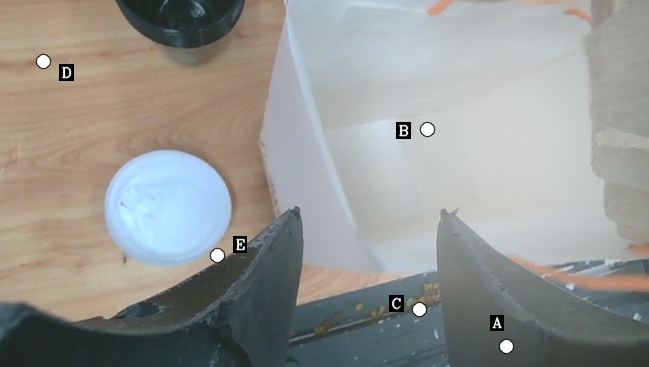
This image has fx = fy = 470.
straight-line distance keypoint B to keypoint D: 13 inches.
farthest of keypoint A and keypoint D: Keypoint D.
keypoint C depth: 19 inches.
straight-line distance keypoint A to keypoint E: 15 inches.
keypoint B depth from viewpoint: 17 inches.
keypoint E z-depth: 17 inches.
